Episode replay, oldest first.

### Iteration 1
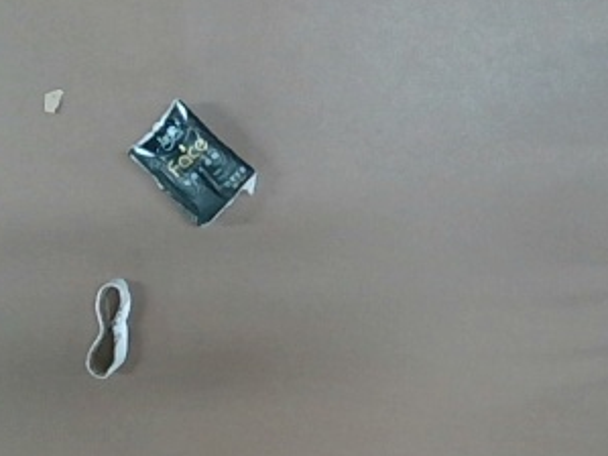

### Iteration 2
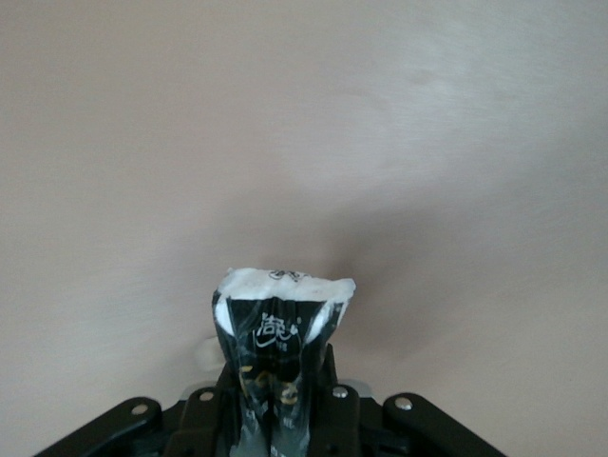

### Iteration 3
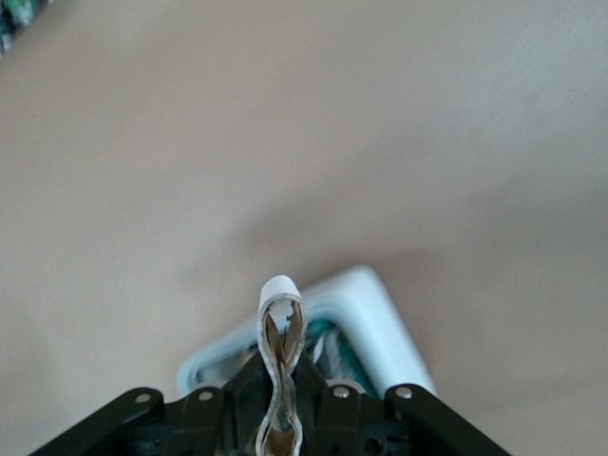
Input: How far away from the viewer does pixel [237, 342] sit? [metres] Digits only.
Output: 0.245
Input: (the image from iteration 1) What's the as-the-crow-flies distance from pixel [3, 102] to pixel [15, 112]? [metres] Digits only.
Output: 0.011
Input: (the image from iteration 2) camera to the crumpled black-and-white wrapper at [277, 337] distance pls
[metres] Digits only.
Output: 0.108
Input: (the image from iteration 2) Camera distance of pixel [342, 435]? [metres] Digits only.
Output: 0.089
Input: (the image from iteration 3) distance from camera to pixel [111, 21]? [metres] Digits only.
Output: 0.376
